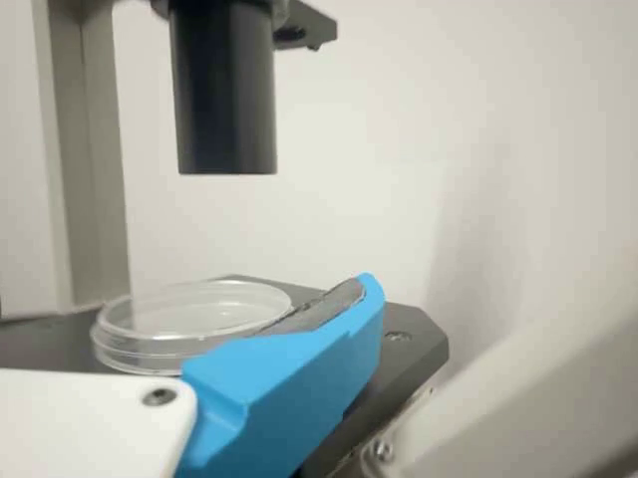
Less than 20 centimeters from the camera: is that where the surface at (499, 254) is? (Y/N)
N

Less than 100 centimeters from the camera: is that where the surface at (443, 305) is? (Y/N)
Y

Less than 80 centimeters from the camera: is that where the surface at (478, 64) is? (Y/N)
Y

